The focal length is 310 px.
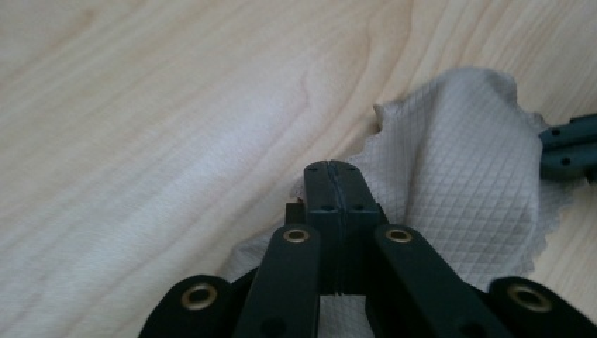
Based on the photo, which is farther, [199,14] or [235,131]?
[199,14]

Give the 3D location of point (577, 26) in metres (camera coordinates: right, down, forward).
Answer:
(0.177, -0.090, 0.192)

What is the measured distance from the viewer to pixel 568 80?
0.567 ft

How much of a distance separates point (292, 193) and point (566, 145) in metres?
0.115

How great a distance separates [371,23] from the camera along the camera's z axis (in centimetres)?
16.8

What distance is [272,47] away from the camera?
153 millimetres

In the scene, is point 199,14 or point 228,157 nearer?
point 228,157

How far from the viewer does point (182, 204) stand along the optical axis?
12.0cm

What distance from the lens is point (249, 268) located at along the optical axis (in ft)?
0.323

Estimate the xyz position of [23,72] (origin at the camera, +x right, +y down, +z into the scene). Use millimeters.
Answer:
(-119, -42, 131)

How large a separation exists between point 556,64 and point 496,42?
38mm

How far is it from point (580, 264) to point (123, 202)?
194mm

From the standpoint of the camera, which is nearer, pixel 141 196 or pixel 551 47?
pixel 141 196

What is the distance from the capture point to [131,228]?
4.50 inches

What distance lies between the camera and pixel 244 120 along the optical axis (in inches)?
5.37

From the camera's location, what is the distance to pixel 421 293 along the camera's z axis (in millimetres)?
53

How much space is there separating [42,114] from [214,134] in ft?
0.232

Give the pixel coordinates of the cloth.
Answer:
(465,183)
